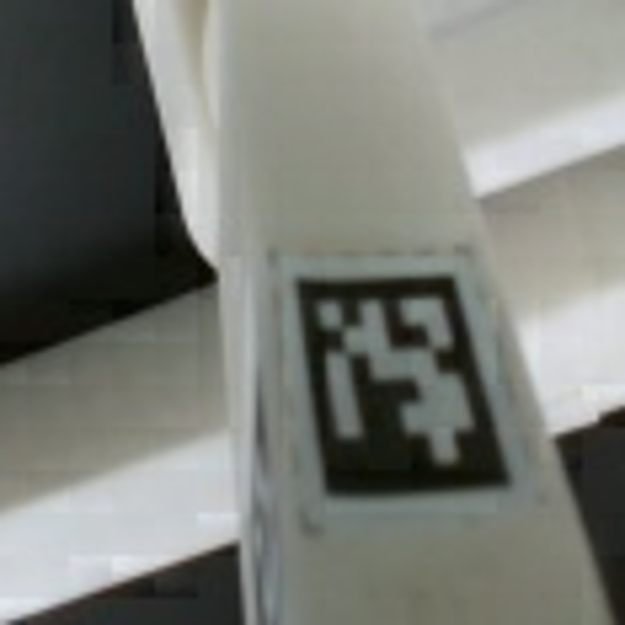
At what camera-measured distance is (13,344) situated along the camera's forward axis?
21.0cm

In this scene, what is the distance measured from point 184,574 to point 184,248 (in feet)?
0.219

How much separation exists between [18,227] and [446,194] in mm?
132

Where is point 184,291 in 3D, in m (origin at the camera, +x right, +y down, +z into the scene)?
(-0.031, -0.003, 0.206)

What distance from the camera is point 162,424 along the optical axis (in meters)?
0.190

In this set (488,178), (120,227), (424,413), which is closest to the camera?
(424,413)

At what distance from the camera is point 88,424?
0.196 m

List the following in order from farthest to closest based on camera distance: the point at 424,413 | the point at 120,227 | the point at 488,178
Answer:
1. the point at 120,227
2. the point at 488,178
3. the point at 424,413

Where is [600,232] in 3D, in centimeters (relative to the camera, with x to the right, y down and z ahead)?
(6.1, -1.0, 18.0)

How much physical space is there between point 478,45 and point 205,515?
0.084 m

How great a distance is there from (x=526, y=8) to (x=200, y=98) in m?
0.069

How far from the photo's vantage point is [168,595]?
0.809ft

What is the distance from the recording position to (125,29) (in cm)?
17.9

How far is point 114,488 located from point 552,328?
0.097 metres

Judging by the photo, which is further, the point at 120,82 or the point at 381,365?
the point at 120,82

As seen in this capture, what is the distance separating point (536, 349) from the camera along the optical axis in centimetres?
17.9

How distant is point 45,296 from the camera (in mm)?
205

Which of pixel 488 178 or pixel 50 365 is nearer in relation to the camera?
pixel 488 178

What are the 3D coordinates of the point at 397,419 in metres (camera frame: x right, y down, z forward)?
(0.008, 0.006, 0.080)

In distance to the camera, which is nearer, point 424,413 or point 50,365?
point 424,413

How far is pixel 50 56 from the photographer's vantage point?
181mm

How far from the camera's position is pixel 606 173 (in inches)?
7.33

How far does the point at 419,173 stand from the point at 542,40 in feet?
0.280
